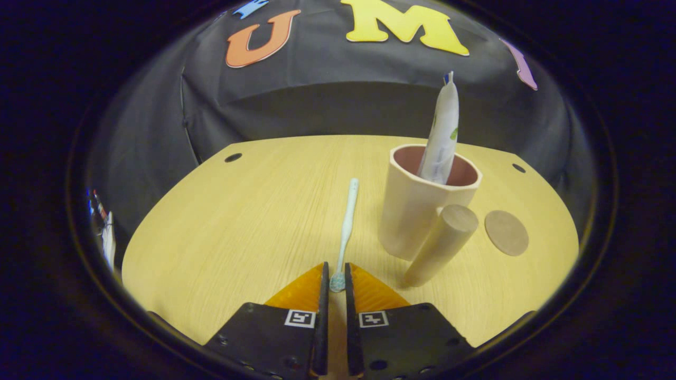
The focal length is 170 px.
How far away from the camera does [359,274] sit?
12.1 centimetres

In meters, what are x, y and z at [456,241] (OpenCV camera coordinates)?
(0.064, 0.029, 0.075)

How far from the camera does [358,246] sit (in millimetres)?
175

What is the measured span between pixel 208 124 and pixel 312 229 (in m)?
0.73

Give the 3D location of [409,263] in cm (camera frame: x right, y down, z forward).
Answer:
(7.2, 8.1, 15.4)

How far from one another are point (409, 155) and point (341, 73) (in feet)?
1.29

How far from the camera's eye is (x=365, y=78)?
13.79 inches

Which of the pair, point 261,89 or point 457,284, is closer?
point 457,284

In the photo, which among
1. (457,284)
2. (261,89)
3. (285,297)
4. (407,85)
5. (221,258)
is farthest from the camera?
(261,89)

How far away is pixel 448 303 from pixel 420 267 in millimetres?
69

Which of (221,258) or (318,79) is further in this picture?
(318,79)

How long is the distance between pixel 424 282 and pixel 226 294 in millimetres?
197

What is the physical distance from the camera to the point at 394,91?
363 millimetres

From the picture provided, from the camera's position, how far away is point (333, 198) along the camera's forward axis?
0.801ft

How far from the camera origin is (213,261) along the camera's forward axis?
14.9cm

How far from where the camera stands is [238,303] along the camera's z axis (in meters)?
0.11

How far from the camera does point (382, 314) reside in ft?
0.20

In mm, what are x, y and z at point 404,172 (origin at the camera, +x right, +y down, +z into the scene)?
(45, -18, 111)

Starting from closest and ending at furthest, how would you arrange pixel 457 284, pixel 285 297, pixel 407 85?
pixel 285 297 → pixel 457 284 → pixel 407 85

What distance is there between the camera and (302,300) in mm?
81

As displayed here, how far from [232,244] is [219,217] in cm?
7.4

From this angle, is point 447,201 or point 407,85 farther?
point 407,85

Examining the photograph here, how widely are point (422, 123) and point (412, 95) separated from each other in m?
0.10
